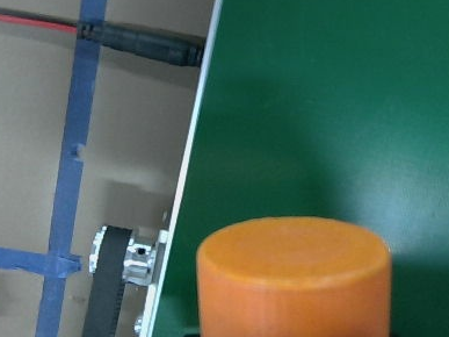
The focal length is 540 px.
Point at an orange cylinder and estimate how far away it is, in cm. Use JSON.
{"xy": [294, 291], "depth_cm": 11.7}
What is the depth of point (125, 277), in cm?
20.1
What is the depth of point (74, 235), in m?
0.241
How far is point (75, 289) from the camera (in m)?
0.247
